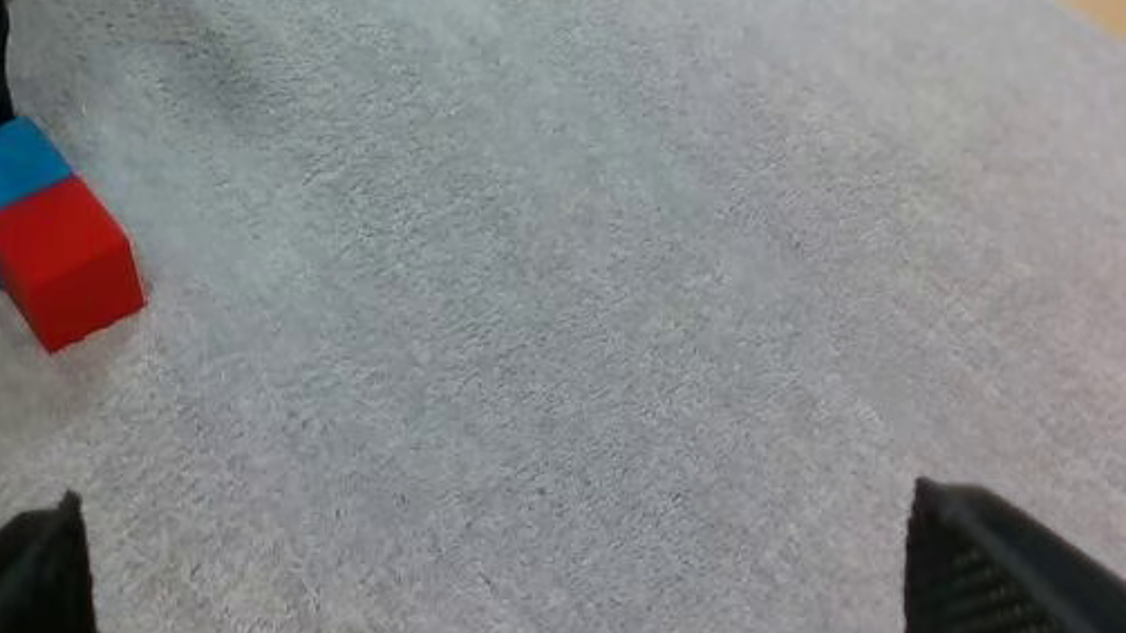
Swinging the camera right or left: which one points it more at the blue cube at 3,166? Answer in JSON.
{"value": "left"}
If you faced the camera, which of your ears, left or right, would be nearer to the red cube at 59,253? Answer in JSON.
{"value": "right"}
